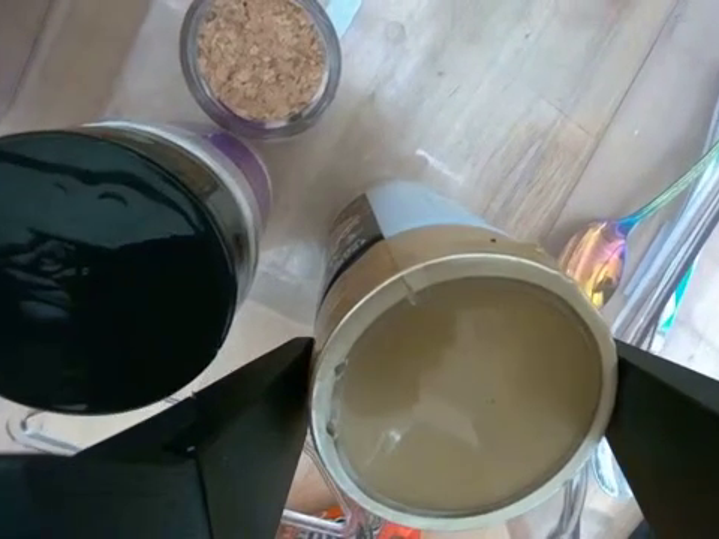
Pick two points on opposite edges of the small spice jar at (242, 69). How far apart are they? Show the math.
Physical size: about 3.7 cm
Edges: (183, 69), (340, 69)
Size in the image = 340 - 183 = 157 px
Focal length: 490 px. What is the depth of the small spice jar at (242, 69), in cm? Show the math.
Distance from the camera = focal length * physical size / size in the image = 490 * 3.7 / 157 = 11.5 cm
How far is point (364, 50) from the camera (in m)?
0.174
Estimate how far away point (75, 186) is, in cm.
6.6
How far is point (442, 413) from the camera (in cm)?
9.7
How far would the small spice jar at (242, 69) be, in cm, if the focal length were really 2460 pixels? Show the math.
Distance from the camera = focal length * physical size / size in the image = 2460 * 3.7 / 157 = 58.0 cm
